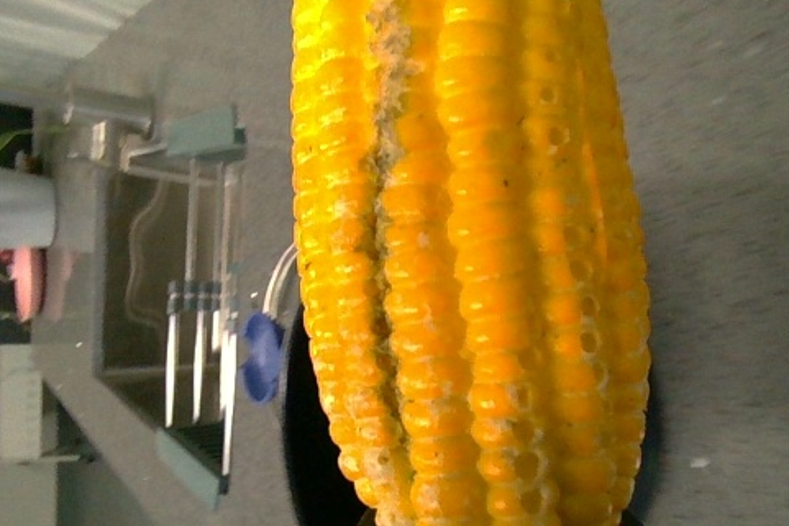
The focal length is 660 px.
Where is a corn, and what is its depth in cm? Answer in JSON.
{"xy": [469, 236], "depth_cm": 6.9}
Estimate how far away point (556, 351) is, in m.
0.071
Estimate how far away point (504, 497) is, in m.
0.069
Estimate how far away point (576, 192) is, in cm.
7.2
